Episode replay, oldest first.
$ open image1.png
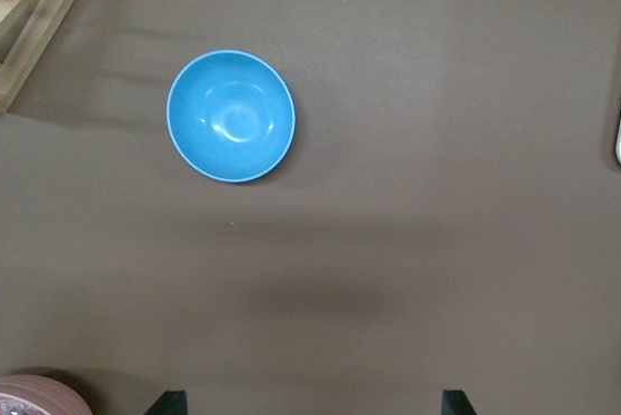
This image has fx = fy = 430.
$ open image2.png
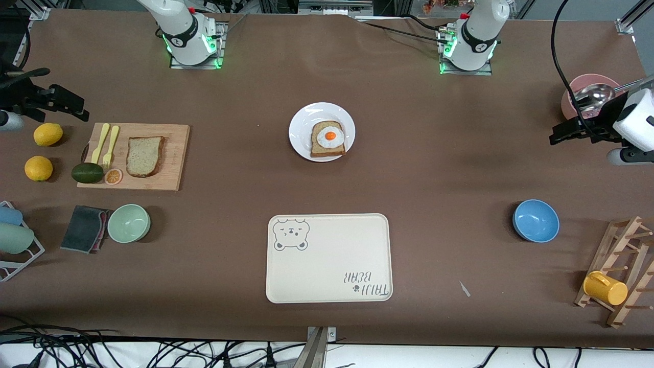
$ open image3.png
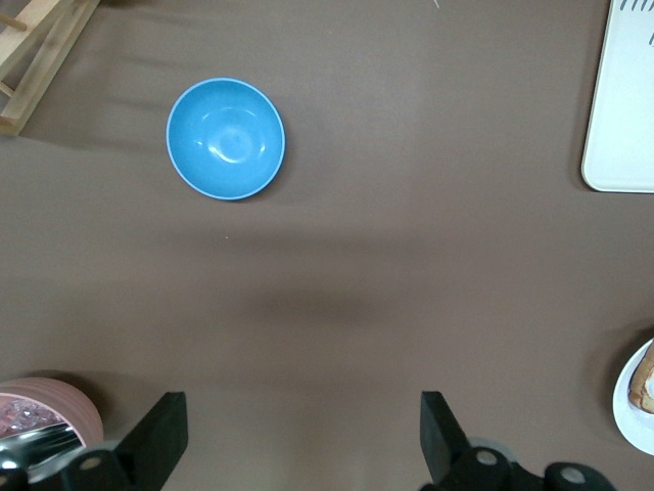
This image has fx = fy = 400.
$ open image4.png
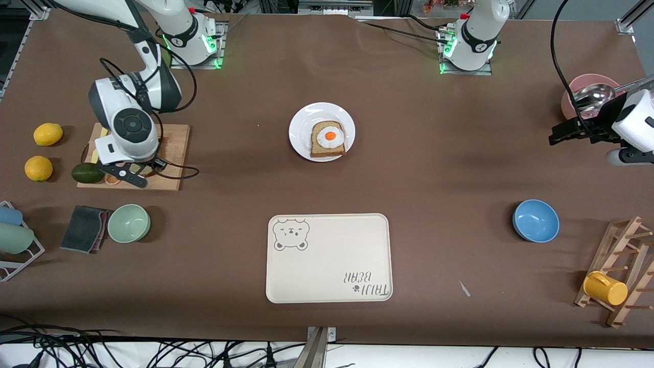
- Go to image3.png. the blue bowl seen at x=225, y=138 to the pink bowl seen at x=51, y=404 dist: 0.395 metres
